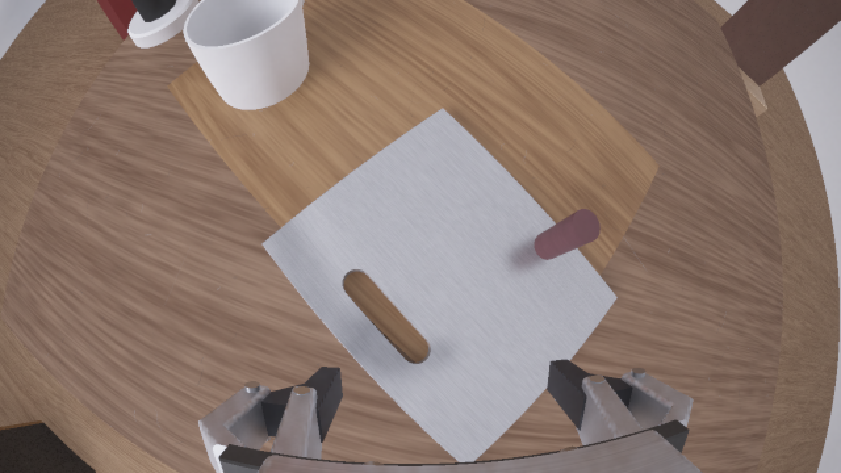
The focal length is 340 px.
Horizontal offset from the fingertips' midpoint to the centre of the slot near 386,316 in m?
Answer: 0.030
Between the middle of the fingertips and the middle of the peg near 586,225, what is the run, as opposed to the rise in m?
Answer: 0.118
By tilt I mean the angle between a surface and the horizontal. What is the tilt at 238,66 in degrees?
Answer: 89
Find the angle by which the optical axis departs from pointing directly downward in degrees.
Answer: 16
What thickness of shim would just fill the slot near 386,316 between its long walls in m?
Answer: 0.018
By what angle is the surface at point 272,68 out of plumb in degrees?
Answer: 2
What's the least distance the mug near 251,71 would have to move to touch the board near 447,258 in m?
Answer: 0.093
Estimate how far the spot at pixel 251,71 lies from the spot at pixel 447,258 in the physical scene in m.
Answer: 0.187
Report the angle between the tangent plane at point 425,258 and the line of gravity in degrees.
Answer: 90
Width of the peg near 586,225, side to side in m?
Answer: 0.020
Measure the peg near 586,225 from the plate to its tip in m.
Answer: 0.052
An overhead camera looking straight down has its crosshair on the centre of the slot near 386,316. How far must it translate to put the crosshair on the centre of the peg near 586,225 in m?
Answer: 0.121
